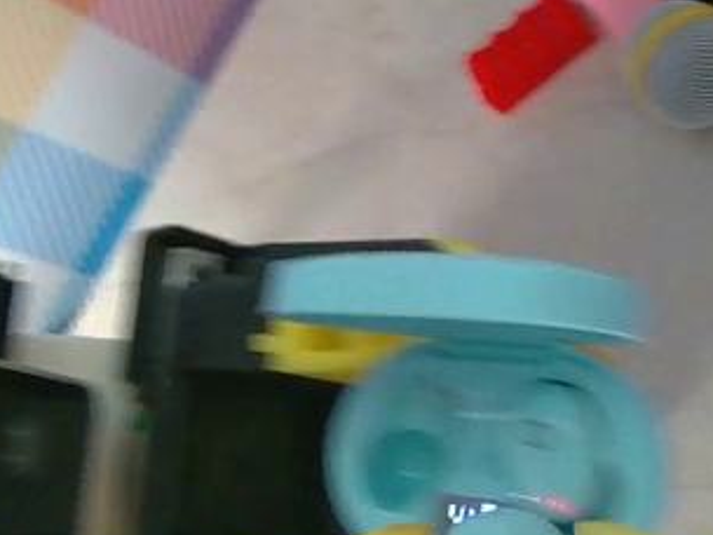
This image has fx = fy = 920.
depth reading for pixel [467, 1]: 0.514 m
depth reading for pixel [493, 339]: 0.150 m
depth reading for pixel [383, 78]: 0.544 m
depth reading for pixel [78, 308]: 0.759 m
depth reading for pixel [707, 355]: 0.357 m
